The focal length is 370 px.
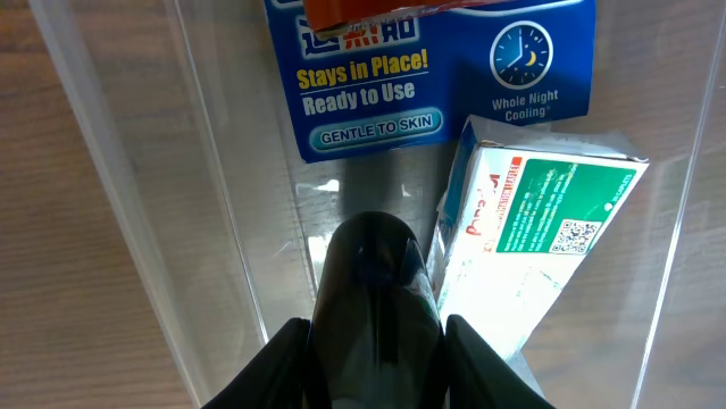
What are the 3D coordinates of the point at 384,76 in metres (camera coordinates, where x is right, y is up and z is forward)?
(0.007, 0.040, 0.114)

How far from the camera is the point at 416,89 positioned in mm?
116

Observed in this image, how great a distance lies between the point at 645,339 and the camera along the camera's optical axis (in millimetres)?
205

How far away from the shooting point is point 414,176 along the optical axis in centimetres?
16.4

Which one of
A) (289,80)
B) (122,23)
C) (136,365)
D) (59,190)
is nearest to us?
(289,80)

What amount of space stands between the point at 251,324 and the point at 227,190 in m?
0.074

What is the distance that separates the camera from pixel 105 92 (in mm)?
147

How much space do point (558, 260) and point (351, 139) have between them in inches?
3.23

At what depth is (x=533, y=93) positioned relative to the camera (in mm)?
119

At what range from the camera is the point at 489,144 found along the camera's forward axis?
101mm

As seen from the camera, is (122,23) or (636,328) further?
(636,328)

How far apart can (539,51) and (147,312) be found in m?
0.207

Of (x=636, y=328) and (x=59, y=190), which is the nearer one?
(x=59, y=190)

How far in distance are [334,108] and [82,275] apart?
0.506ft

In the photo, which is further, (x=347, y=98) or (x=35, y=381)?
(x=35, y=381)

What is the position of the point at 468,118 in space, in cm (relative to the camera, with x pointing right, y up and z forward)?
(3.3, 2.7, 11.6)

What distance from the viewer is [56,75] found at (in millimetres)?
144

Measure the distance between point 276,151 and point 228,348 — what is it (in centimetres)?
11.2

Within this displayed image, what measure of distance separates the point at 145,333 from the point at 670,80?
0.893 feet

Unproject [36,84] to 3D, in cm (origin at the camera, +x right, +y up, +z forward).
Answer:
(-12.9, 4.7, 14.5)

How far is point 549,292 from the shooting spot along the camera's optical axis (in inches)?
5.35

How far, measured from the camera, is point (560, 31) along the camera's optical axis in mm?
112

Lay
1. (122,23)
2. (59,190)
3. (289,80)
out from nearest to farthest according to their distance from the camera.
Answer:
(289,80)
(122,23)
(59,190)
